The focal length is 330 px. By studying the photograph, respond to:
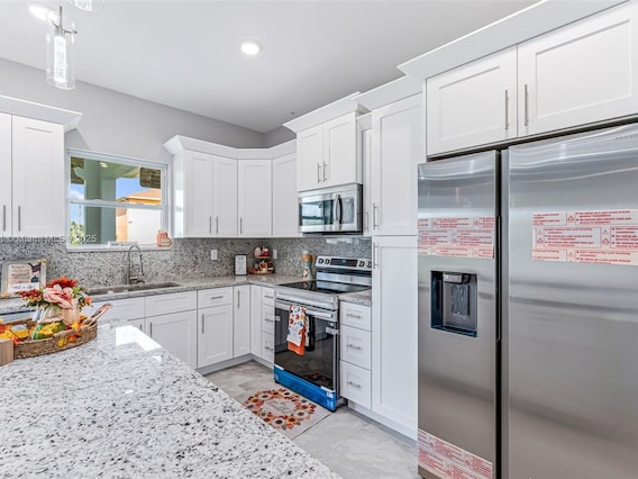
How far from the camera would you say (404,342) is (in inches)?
88.3

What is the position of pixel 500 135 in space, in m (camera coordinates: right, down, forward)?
(0.91, -0.52, 1.70)

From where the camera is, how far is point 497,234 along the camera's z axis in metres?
1.66

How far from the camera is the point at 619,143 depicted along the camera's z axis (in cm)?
134

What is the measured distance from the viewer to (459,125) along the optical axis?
1838 mm

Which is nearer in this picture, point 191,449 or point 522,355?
point 191,449

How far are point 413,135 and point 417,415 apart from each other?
1.80 m

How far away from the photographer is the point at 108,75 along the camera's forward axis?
2903 mm

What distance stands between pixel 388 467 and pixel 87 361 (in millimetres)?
1775

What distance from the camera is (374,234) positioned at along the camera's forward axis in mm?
2445

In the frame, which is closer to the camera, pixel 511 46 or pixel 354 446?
pixel 511 46

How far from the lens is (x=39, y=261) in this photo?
108 inches

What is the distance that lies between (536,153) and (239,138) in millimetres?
3488

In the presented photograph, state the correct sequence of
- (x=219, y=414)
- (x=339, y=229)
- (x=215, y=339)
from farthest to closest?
1. (x=215, y=339)
2. (x=339, y=229)
3. (x=219, y=414)

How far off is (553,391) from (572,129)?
45.6 inches

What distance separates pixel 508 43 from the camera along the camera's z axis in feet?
5.43

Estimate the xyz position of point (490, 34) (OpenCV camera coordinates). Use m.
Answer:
(0.83, -1.00, 1.64)

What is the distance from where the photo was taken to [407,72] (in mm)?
1970

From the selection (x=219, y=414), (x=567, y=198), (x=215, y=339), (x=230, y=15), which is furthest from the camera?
(x=215, y=339)

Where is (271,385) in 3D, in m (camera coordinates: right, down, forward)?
(-0.45, 1.36, 3.11)

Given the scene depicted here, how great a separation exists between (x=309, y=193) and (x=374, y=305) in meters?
1.23

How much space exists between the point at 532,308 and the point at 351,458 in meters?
1.43

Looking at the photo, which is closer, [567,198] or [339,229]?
[567,198]
